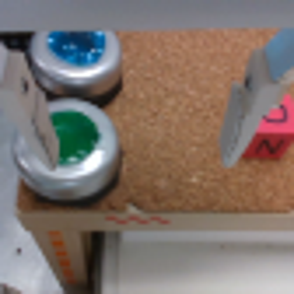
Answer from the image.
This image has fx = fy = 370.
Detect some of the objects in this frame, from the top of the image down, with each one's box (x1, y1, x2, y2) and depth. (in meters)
1. silver round tin: [28, 32, 122, 98]; 0.265 m
2. pink letter block: [242, 94, 294, 158]; 0.255 m
3. silver round tin: [14, 98, 119, 200]; 0.231 m

